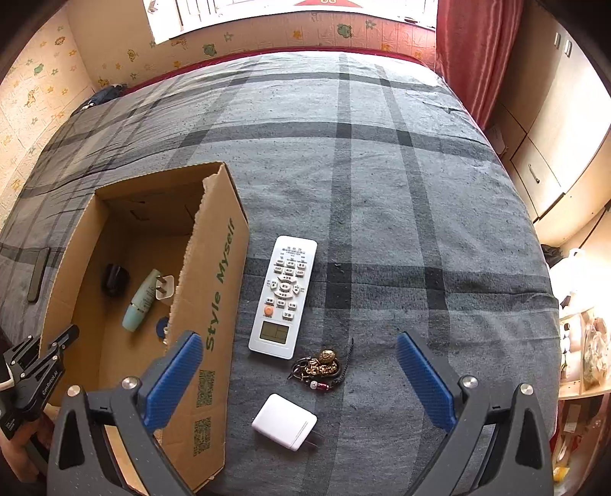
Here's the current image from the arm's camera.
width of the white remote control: 4.6cm
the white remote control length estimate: 13.1cm
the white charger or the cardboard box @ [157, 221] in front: the white charger
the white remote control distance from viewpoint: 25.1cm
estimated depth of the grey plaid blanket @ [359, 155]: 34.6cm
